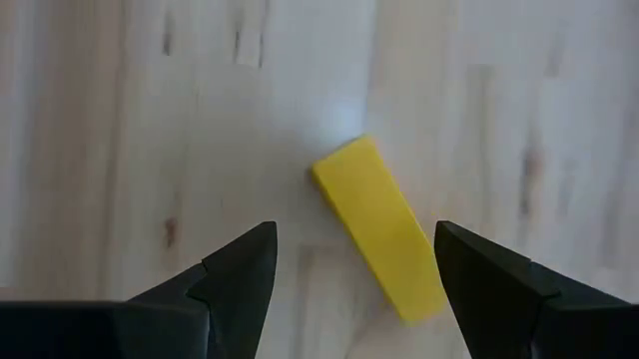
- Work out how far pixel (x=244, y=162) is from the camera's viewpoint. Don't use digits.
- Thirteen centimetres
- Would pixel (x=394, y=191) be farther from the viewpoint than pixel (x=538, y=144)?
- No
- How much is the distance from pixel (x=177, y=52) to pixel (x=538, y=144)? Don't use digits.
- Sixteen centimetres
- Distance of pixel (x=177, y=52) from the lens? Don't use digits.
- Thirteen centimetres
